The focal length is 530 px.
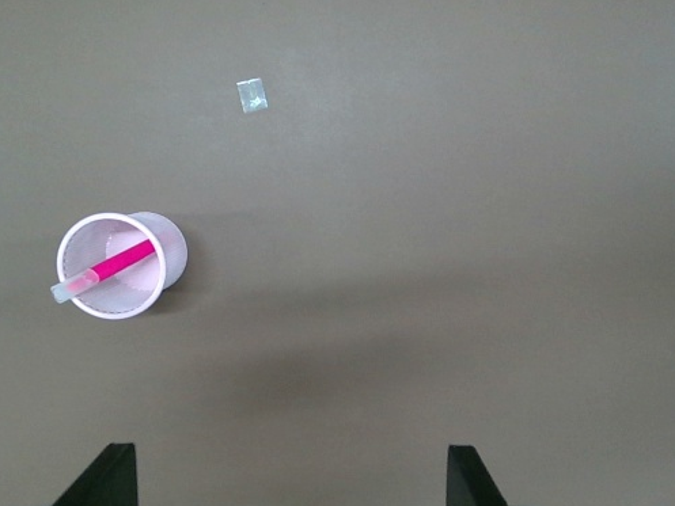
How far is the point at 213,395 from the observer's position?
55.5cm

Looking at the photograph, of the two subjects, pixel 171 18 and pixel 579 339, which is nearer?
pixel 171 18

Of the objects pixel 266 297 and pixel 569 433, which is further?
pixel 569 433

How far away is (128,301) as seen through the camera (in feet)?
1.57

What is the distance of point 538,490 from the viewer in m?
0.59

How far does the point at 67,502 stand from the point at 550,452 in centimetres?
58.3

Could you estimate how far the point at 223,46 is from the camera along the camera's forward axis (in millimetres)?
502

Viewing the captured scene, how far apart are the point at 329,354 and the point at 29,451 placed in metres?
0.34

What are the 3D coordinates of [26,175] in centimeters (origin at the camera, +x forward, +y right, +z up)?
(51.0, -30.6, 7.6)

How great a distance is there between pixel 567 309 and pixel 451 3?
0.33m

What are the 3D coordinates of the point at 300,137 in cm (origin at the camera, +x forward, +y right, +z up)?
(52.0, -3.6, 11.4)

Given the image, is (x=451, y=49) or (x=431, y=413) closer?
(x=451, y=49)

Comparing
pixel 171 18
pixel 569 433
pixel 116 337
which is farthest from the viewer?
pixel 569 433

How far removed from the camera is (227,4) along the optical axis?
1.630 feet

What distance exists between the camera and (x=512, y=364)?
56.8 cm

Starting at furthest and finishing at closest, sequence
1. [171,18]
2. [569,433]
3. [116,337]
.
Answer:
[569,433], [116,337], [171,18]

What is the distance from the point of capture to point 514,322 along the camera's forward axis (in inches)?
22.09

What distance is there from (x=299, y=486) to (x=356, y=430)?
0.09 meters

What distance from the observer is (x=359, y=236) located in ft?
1.76

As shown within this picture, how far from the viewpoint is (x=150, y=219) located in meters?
0.48

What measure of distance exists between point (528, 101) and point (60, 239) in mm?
489

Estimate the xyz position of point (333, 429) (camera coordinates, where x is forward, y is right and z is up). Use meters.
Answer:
(0.568, -0.005, -0.191)

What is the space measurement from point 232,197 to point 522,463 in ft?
1.41
